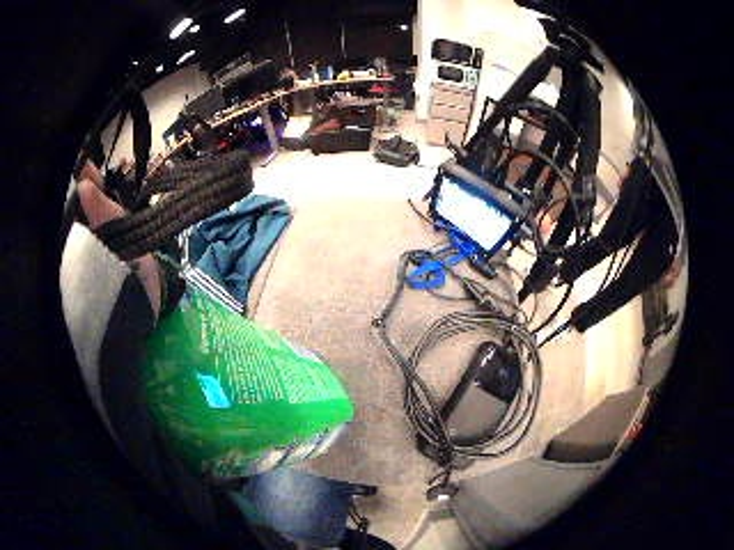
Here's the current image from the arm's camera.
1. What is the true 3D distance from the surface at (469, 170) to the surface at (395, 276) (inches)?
7.1 in
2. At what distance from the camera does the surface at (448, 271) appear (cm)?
24.2 cm
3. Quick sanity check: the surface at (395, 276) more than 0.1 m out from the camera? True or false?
true
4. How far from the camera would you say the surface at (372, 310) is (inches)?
8.6 in
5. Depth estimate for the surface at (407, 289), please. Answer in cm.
23.2 cm
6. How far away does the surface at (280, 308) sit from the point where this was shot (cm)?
22.3 cm
